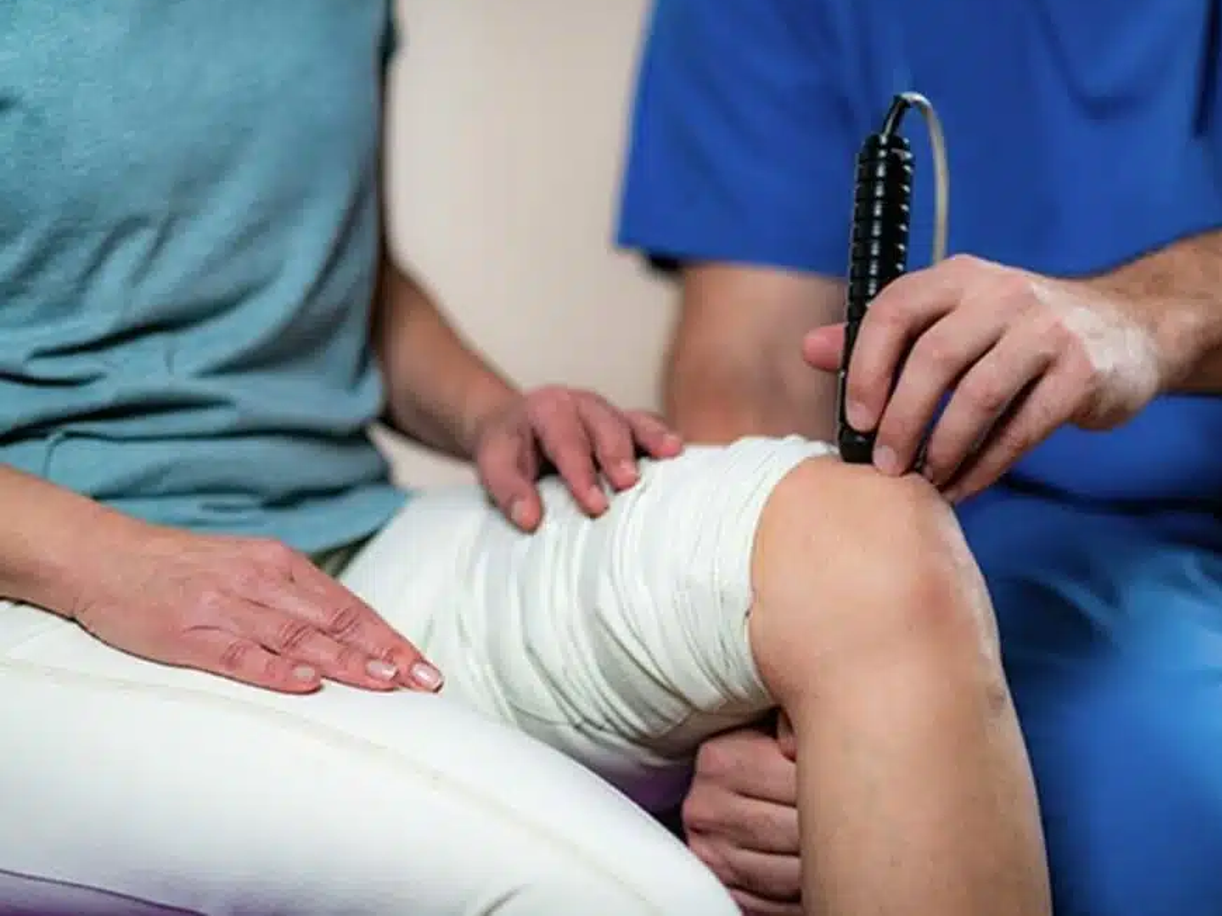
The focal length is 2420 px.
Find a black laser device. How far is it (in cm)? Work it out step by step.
Location: (884, 235)
Endpoints: (843, 458), (912, 93)
Size in pixels = √((912 − 843)² + (458 − 93)²) = 371 px
Real size ≈ 17.0 cm
Distance = focal length × real size / size in pixels = 2420 × 17.0 / 371 = 110.9 cm
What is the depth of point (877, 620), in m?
1.030
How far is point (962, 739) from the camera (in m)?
1.011
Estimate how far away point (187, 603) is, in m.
1.099
